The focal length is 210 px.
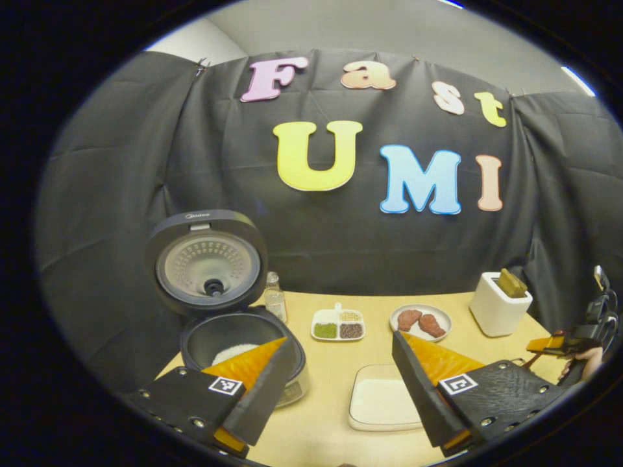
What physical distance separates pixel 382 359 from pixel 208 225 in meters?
0.53

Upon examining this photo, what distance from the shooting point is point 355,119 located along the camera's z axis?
0.72 meters

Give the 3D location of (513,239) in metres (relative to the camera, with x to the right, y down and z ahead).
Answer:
(1.064, 0.024, 0.710)

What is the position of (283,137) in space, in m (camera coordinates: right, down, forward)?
(-0.128, -0.437, 0.756)

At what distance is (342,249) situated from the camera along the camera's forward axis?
83.9 centimetres

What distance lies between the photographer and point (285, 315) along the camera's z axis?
0.61m

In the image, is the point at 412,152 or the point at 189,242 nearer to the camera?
the point at 189,242

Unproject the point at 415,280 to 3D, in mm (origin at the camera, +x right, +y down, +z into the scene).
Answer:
(475, 248, 846)

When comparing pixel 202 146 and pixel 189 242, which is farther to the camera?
pixel 202 146

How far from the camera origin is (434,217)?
78.2 cm

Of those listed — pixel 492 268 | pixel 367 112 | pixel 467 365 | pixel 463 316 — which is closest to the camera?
pixel 467 365

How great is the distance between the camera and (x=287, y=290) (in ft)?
2.93

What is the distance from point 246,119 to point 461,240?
1.17 metres

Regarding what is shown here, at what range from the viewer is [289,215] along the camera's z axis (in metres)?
0.82

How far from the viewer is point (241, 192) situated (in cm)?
81.0

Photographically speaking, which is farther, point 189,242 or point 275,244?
point 275,244

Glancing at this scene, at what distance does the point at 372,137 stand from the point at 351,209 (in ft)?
1.16

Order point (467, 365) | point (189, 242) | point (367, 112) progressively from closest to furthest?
point (467, 365) < point (189, 242) < point (367, 112)

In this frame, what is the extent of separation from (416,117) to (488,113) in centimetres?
52.7

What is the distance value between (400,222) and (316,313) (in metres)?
0.53

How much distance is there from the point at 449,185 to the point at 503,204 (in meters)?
0.40

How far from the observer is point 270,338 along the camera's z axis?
16.13 inches
